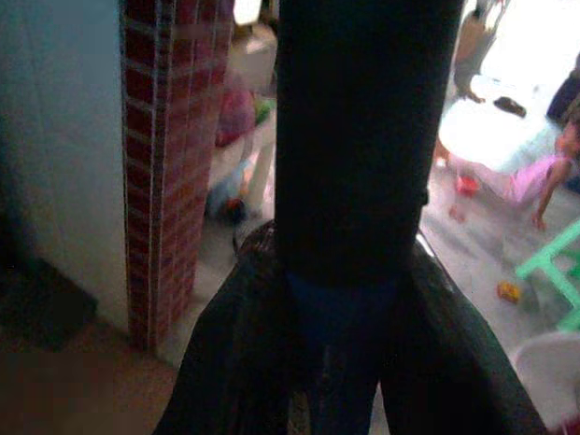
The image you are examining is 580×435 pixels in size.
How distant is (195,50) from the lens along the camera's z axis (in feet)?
1.703

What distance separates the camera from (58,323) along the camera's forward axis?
87.6cm

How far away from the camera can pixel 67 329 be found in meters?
0.882

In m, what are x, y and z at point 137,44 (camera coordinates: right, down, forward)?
(-0.187, -0.213, 0.466)

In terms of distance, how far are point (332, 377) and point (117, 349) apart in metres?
0.965

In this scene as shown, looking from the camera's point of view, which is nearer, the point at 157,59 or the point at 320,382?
the point at 320,382

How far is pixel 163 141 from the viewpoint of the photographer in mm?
543

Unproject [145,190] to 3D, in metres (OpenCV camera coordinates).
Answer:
(-0.227, -0.042, 0.597)

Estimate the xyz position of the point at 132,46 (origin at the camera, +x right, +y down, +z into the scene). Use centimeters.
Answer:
(-19.6, -21.3, 47.2)

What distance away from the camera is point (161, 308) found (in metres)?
0.817

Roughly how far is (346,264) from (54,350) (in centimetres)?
101.2

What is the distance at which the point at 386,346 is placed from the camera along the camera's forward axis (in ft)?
0.239

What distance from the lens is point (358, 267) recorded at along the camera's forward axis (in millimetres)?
63

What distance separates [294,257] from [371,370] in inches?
1.15

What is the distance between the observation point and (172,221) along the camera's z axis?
2.250 ft

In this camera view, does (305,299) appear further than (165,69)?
No

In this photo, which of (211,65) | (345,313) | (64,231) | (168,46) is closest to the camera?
(345,313)

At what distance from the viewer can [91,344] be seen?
894mm

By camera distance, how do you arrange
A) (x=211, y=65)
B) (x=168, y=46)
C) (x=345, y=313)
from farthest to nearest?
(x=211, y=65) → (x=168, y=46) → (x=345, y=313)

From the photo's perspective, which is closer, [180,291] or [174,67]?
[174,67]

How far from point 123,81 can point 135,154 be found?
4.18 inches

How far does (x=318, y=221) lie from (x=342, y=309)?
0.017 m

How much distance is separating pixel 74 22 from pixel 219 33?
0.188 metres
